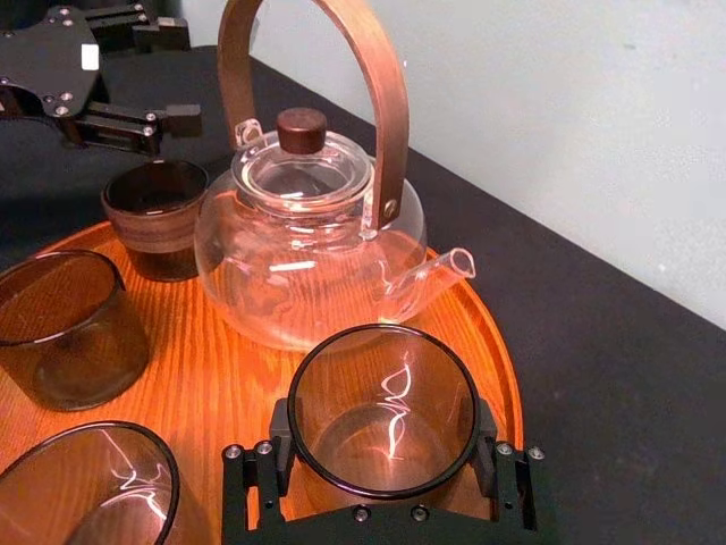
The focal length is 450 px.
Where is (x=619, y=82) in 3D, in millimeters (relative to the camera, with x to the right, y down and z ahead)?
(171, -133, 298)

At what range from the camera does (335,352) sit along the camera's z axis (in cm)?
18.4

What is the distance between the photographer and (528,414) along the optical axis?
0.249 m

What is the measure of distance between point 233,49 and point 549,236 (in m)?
0.276

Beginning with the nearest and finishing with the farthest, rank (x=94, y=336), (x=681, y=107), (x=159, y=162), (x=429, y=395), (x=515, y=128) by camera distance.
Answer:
(x=429, y=395) → (x=94, y=336) → (x=681, y=107) → (x=159, y=162) → (x=515, y=128)

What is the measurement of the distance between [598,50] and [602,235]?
135mm

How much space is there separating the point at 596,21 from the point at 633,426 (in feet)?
0.847

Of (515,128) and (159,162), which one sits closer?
(159,162)

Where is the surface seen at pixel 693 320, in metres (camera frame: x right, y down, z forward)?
(0.227, 0.029, 0.306)

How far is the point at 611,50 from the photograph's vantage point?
29.4 centimetres

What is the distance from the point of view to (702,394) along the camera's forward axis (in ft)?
0.861

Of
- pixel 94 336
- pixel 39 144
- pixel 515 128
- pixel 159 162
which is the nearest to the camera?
pixel 94 336

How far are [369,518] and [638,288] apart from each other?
0.294 m

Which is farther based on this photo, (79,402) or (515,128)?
(515,128)

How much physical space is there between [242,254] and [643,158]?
0.276 meters

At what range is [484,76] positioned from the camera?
38.0 centimetres

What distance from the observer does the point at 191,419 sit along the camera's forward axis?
238mm

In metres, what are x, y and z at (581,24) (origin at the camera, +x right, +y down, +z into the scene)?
(0.148, -0.175, 0.303)

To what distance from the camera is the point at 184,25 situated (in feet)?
0.955

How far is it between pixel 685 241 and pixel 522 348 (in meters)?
0.142

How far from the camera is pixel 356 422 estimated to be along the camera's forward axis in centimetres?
20.1

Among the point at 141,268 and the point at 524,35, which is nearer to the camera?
the point at 141,268

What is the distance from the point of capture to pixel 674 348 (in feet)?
0.944
